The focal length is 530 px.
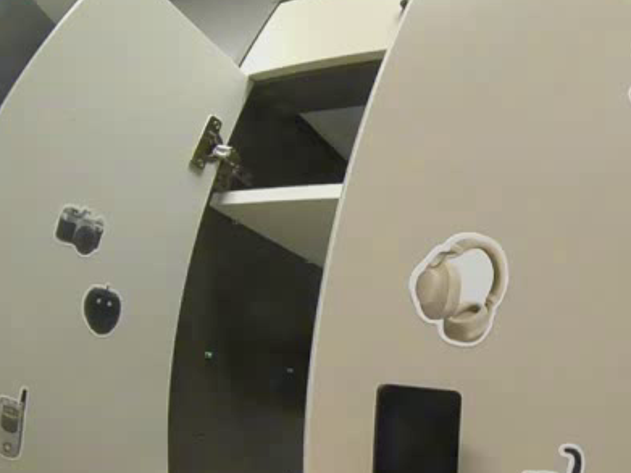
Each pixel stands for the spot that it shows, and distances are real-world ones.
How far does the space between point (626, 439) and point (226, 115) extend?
495 millimetres

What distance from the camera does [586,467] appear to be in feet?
0.64

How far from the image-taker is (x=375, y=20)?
0.51 m

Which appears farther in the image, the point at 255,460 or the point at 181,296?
the point at 255,460

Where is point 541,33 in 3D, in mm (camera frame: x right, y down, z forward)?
(122, -145, 274)

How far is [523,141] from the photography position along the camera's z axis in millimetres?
248

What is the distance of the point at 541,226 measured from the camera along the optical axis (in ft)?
0.77

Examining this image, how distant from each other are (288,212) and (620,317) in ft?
1.17

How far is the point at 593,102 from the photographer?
0.855 feet

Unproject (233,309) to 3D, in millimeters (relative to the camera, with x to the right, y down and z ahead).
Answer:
(-97, 86, 580)

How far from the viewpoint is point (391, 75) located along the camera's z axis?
25.2 cm

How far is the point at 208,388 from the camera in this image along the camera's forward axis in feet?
1.76

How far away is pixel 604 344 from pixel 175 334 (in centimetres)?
40.2

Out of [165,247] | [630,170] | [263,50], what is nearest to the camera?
[630,170]

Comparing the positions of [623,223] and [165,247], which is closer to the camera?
[623,223]

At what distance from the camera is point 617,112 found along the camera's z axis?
26.0 centimetres

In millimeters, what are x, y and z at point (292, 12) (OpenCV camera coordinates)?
(-60, -304, 593)

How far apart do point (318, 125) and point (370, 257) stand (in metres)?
0.48

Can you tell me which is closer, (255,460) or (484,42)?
(484,42)

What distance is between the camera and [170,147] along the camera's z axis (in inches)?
18.85

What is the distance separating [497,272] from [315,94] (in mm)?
410

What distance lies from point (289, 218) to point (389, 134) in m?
0.31

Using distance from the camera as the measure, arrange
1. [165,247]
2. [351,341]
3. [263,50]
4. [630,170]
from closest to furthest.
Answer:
1. [351,341]
2. [630,170]
3. [165,247]
4. [263,50]
